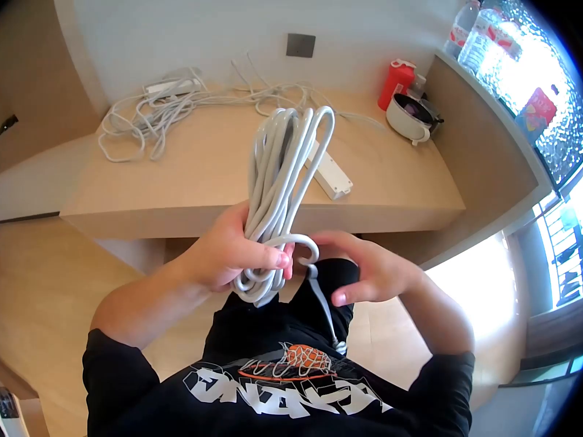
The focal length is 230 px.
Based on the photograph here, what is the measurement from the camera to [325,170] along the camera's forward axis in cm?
46.2

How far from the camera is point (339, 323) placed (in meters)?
0.54

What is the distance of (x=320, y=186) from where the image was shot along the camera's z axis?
0.46 meters

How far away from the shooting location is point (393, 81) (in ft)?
1.96

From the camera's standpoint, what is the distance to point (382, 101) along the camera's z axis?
0.69 meters

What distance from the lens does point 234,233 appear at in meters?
0.21

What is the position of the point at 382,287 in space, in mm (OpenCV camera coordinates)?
(108, 77, 238)

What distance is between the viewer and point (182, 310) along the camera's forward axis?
22.2cm

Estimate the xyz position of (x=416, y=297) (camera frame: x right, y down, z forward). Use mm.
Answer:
(174, 103, 258)

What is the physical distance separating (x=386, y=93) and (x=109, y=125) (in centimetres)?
88.0

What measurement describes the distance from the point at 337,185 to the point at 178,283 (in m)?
0.35

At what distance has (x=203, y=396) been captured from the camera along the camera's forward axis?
0.595 ft

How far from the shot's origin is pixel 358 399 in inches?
8.07

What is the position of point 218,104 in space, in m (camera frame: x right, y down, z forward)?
(-0.198, -0.331, 0.558)

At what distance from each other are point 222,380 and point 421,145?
0.80 meters

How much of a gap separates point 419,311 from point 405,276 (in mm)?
82
